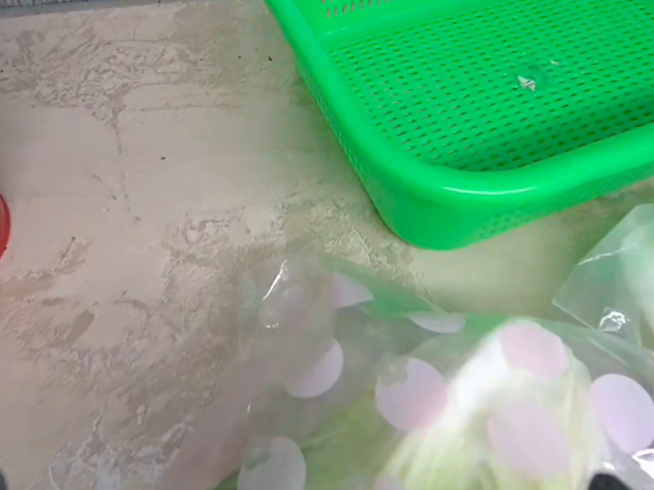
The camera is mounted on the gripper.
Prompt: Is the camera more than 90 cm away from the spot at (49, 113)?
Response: no

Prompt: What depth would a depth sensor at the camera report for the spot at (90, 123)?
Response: approximately 39 cm

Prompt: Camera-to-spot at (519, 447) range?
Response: approximately 20 cm

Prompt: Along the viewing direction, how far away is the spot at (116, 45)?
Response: approximately 44 cm

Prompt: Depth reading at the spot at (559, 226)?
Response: approximately 37 cm

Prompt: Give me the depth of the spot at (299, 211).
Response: approximately 36 cm

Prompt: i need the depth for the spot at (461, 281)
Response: approximately 35 cm

